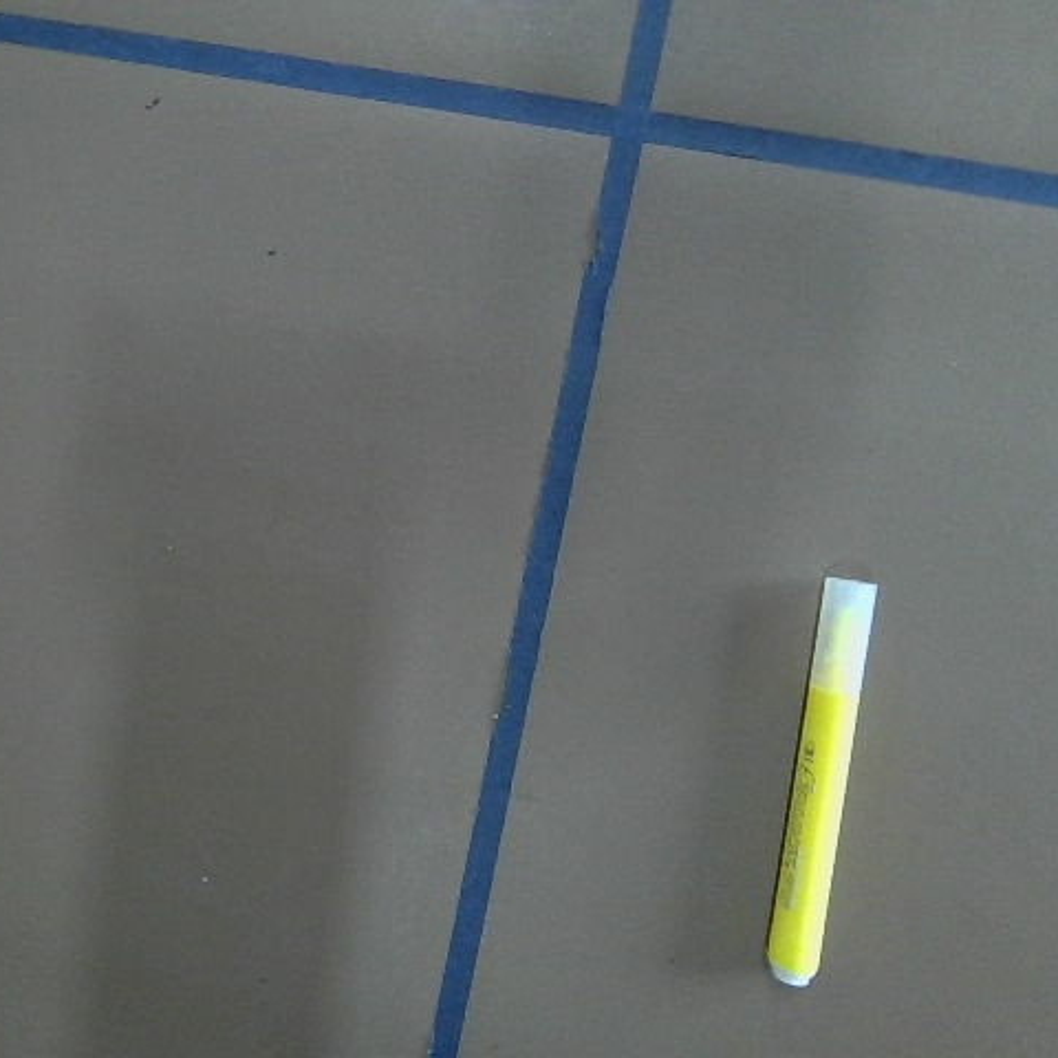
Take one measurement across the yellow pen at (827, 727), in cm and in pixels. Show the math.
True size ≈ 13.4 cm
Endpoints: (788, 983), (850, 580)
Apparent size = √((850 - 788)² + (983 - 580)²) = 408 px
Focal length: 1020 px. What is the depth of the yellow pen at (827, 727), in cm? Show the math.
Depth = focal length × true size / apparent size = 1020 × 13.4 / 408 = 33.5 cm
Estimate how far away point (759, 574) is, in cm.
33.5
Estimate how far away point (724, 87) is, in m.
0.329
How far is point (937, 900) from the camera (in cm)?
33.4
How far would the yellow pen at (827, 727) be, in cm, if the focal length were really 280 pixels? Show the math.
Depth = focal length × true size / apparent size = 280 × 13.4 / 408 = 9.2 cm
